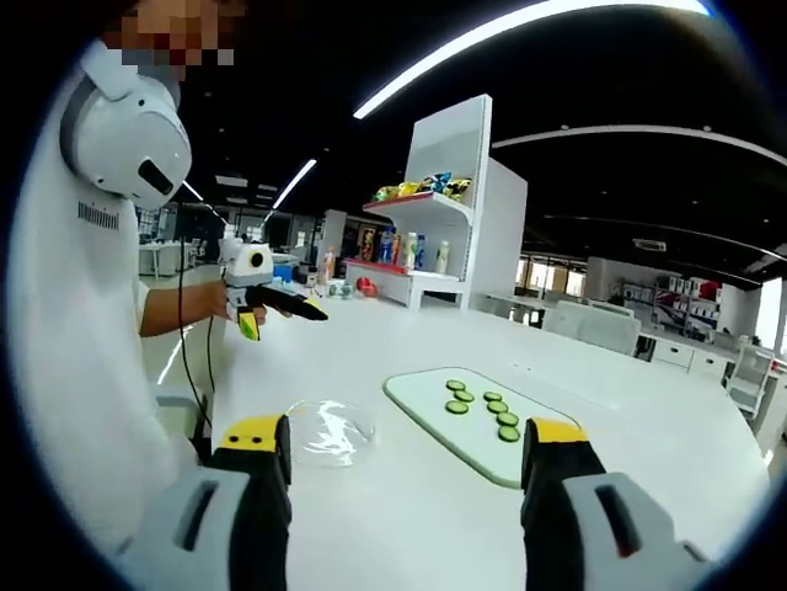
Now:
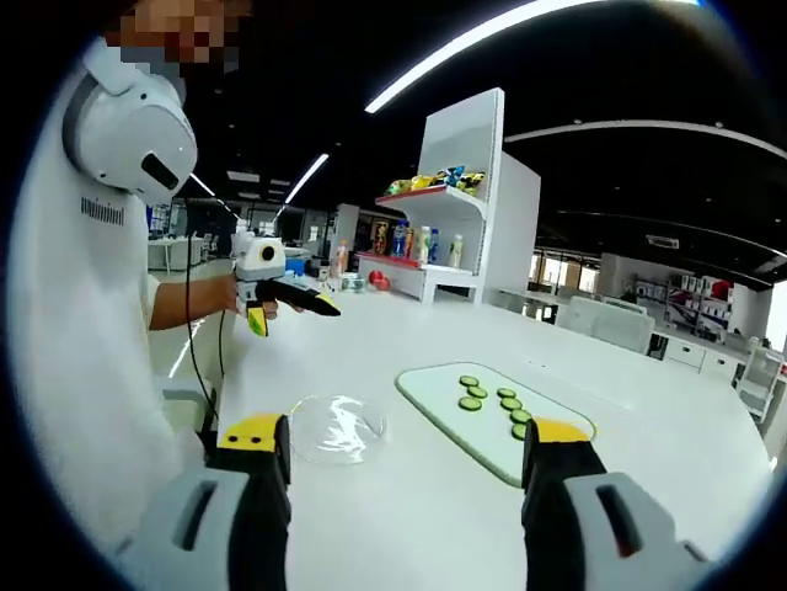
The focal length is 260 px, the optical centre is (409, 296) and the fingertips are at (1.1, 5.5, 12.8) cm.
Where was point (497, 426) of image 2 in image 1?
[484, 429]
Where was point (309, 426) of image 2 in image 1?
[299, 430]
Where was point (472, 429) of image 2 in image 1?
[460, 431]
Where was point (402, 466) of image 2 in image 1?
[391, 468]
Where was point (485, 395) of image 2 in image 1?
[471, 399]
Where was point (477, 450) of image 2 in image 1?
[465, 452]
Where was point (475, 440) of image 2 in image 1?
[462, 442]
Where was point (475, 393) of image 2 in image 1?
[461, 397]
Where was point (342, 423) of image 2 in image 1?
[330, 428]
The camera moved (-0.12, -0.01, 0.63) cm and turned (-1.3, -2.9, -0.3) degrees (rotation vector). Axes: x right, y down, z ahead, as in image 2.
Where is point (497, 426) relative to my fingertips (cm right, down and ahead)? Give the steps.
In image 1: (484, 429)
Lens distortion: too large to triangulate
Depth by eye ~ 28.4 cm
Right of the camera ~ 11.0 cm
Down from the camera ~ 16.4 cm
From the fingertips = (right, down, depth) - fingertips = (11.0, 16.4, 28.4) - (1.1, 5.5, 12.8) = (9.9, 10.9, 15.6) cm
Between the fingers? no
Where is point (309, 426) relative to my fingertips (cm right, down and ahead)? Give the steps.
In image 1: (299, 430)
Lens distortion: too large to triangulate
Depth by eye ~ 24.3 cm
Right of the camera ~ -11.0 cm
Down from the camera ~ 14.2 cm
From the fingertips = (right, down, depth) - fingertips = (-11.0, 14.2, 24.3) - (1.1, 5.5, 12.8) = (-12.1, 8.7, 11.5) cm
Between the fingers? no
